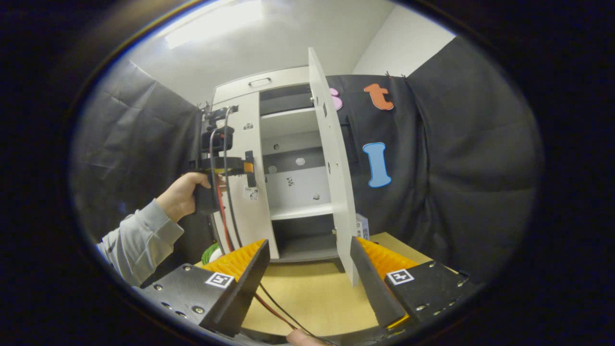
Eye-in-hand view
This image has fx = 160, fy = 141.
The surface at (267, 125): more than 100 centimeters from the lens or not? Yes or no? no
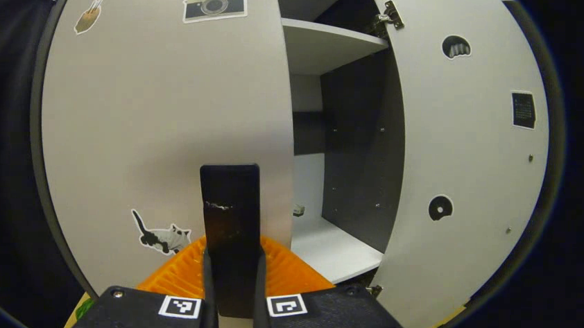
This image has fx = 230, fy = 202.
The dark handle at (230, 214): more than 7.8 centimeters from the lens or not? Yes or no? yes
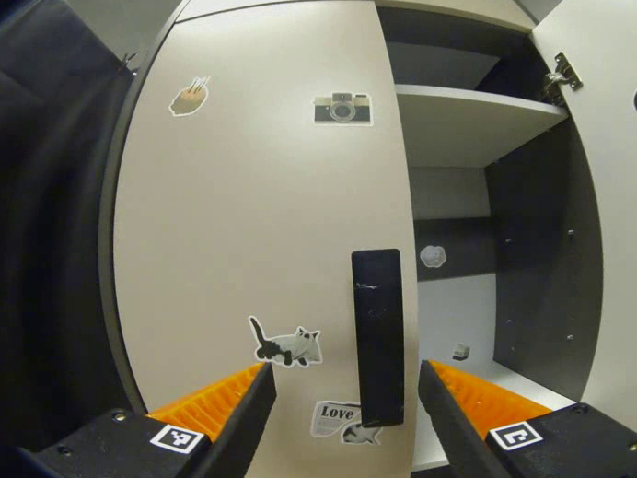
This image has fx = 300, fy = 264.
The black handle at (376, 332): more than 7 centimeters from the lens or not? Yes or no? yes
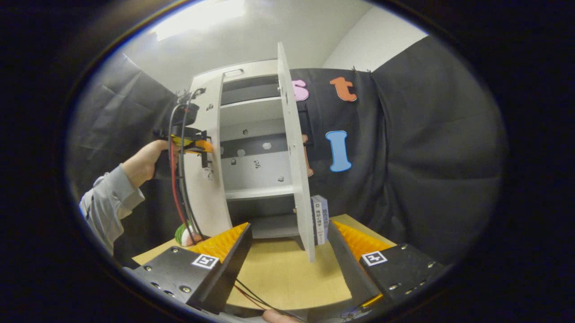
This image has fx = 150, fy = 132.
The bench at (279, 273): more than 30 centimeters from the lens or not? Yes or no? yes
